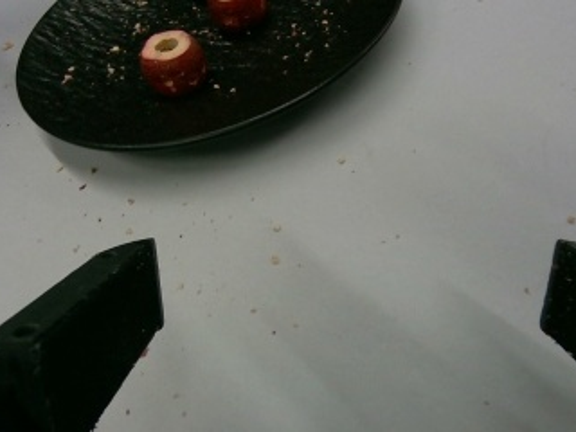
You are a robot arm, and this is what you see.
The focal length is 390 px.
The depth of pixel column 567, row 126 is 14.4 cm.
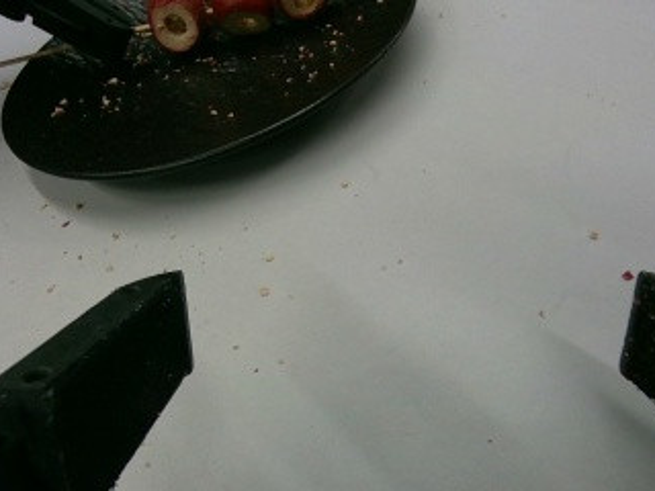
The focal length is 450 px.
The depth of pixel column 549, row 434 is 9.9 cm.
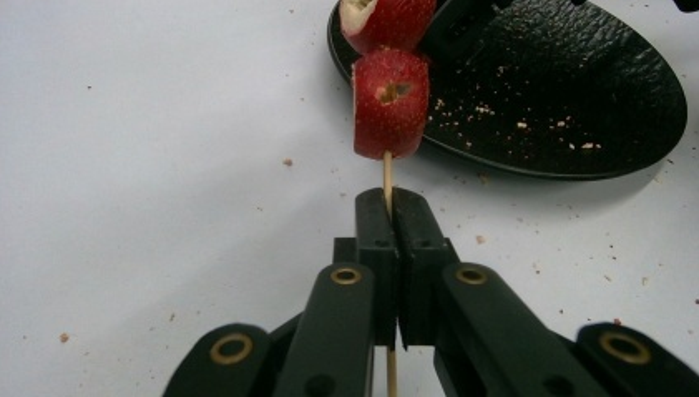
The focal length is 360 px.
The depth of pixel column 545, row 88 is 21.7 cm.
